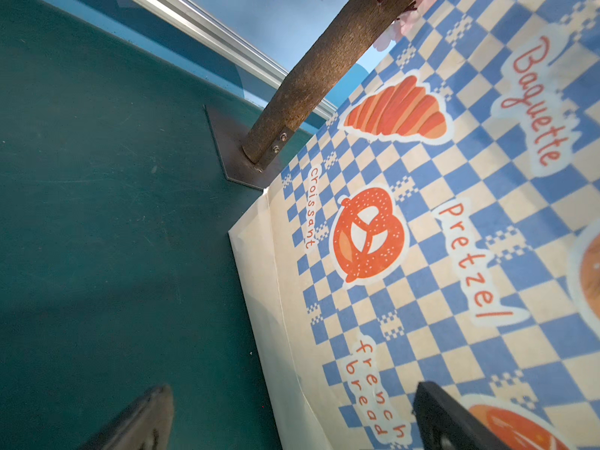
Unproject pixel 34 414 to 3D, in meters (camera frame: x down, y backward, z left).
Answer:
(0.092, -0.121, 0.138)

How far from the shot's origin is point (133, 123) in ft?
0.89

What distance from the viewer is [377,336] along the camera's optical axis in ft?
0.46

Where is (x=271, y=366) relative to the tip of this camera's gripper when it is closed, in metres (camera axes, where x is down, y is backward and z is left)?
(0.057, -0.115, 0.022)

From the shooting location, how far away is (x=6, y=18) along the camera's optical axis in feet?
0.78

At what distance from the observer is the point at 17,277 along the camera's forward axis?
0.14 meters

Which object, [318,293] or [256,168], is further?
[256,168]

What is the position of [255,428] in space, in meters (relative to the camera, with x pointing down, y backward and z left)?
(0.151, -0.191, 0.035)

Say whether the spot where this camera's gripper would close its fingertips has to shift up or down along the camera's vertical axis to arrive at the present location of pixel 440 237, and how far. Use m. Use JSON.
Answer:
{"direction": "up", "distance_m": 0.049}

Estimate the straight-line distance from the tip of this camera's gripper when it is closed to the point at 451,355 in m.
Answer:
0.07

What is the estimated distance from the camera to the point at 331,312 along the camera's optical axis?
0.17 meters

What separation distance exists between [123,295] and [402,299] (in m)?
0.19

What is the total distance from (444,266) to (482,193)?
0.118 ft

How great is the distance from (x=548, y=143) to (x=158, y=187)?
28.1 centimetres

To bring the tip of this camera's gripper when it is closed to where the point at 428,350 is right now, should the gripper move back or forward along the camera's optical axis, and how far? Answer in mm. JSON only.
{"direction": "forward", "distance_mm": 29}

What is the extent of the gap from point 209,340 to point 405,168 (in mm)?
190

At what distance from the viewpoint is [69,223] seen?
0.18 meters

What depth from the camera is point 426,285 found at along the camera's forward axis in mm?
128

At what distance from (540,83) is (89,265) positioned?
27.2 cm

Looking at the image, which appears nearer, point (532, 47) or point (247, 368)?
point (532, 47)

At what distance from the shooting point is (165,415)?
0.283 feet

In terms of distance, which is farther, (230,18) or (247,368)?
(230,18)

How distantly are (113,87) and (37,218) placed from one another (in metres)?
0.18

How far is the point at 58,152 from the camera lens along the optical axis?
0.20 metres

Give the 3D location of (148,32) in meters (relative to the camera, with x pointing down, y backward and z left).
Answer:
(-0.243, -0.349, 0.205)

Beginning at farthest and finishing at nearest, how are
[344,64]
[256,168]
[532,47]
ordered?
[256,168], [344,64], [532,47]

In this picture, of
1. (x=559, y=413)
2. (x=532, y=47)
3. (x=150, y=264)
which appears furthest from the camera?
(x=150, y=264)
